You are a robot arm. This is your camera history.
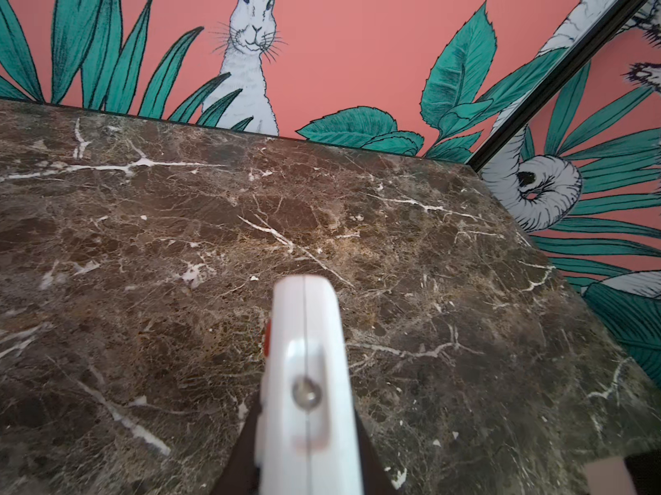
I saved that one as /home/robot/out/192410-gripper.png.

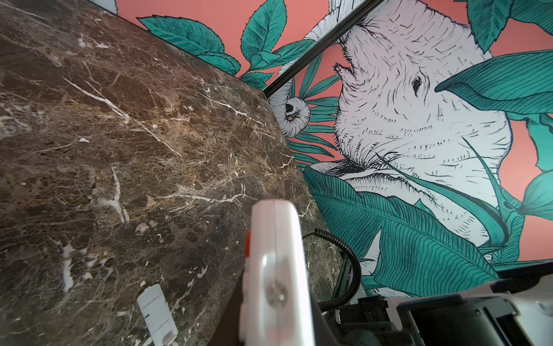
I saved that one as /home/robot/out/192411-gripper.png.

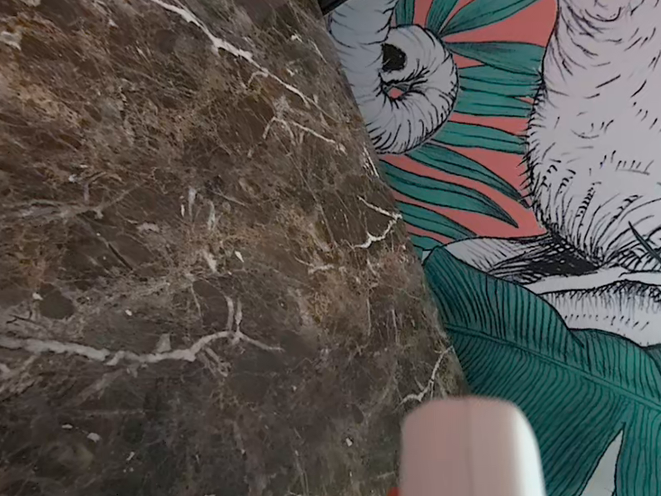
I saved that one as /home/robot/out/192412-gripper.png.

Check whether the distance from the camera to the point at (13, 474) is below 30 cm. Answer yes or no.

yes

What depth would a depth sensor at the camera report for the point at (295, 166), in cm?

Somewhere near 55.2 cm.

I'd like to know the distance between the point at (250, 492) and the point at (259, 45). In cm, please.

approx 40.2 cm

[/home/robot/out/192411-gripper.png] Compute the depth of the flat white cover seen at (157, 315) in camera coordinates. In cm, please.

Around 21.9 cm.

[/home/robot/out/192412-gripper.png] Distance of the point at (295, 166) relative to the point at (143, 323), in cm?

They're about 25.5 cm apart.

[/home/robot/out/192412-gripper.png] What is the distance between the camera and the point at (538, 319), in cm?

The depth is 73.7 cm.

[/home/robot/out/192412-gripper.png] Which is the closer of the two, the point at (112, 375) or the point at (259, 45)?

The point at (112, 375), by the look of it.

